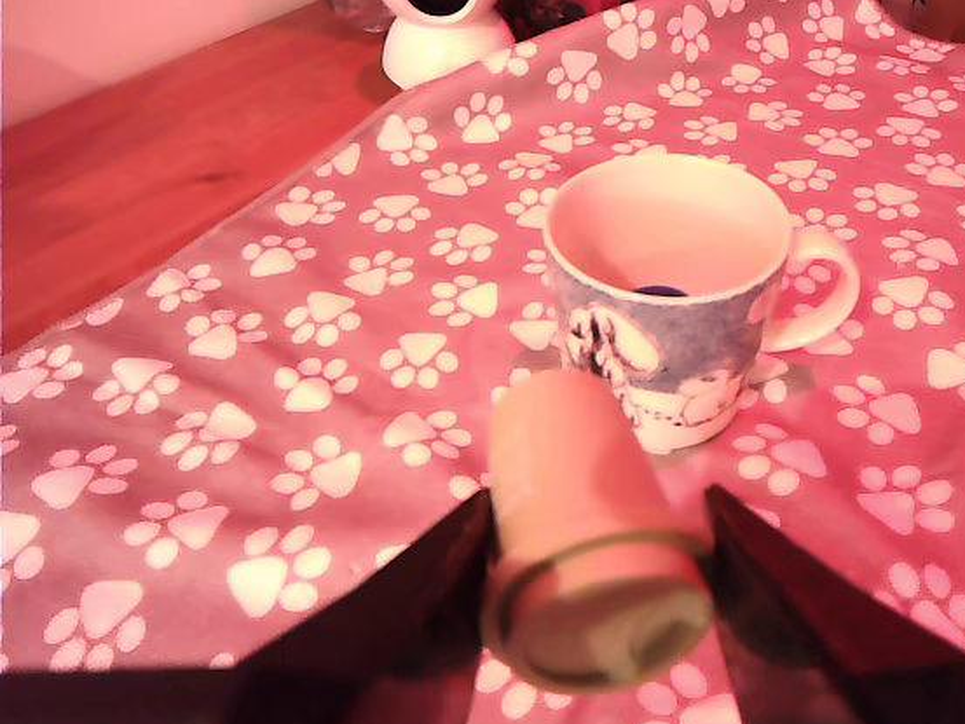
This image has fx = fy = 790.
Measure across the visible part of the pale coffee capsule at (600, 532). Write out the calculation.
Actual size ≈ 2.7 cm
Edges: (498, 528), (703, 537)
Apparent size = √((703 − 498)² + (537 − 528)²) = 205 px
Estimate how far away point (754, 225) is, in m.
0.280
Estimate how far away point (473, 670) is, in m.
0.111
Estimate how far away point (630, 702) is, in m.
0.229
